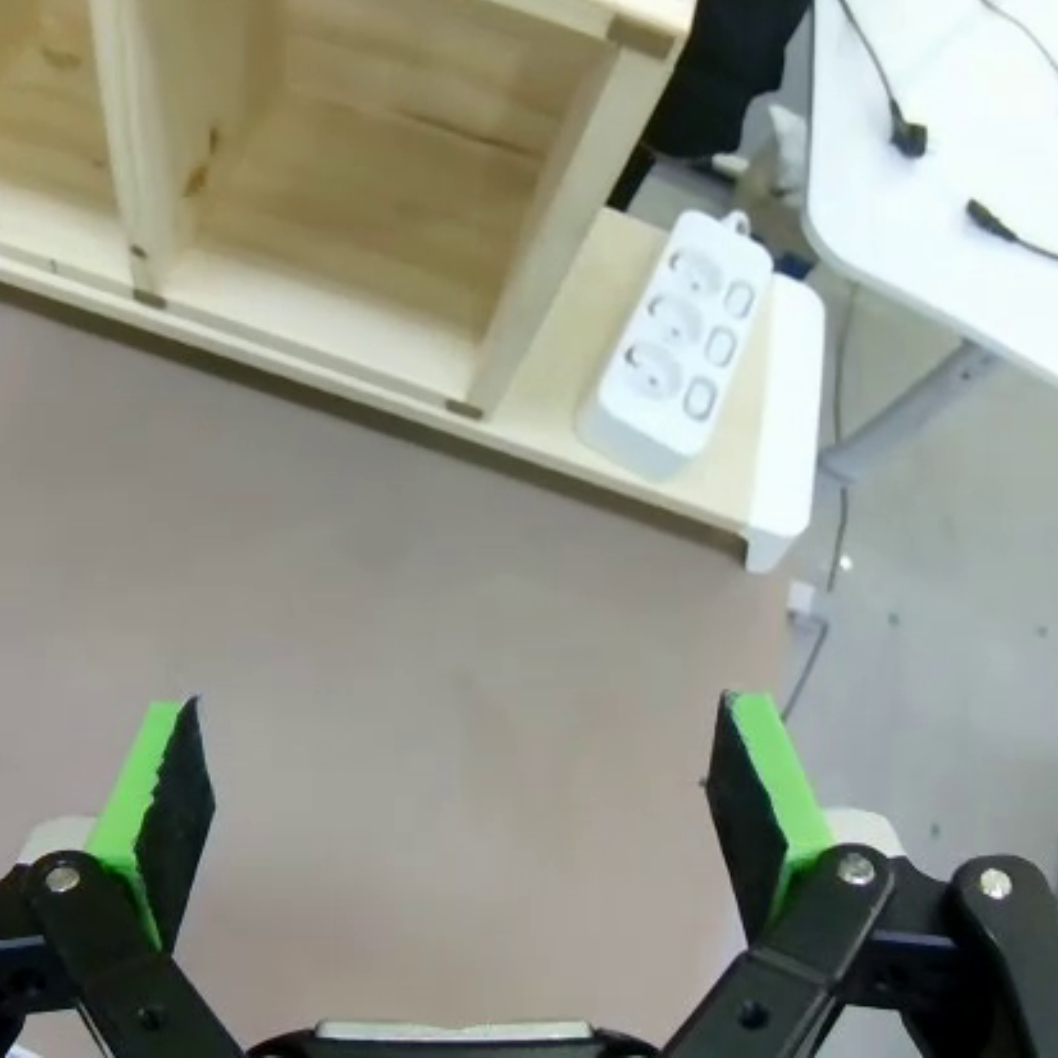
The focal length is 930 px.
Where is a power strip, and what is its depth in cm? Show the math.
Position in the image: (680, 341)
Edges: (631, 313), (736, 367)
Size in the image = sqrt((736 - 631)**2 + (367 - 313)**2) = 118 px
True size ~ 7.0 cm
Distance = focal length * true size / size in the image = 930 * 7.0 / 118 = 55.2 cm
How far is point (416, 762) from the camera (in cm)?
49.1
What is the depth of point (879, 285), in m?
0.738
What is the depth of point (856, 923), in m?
0.081
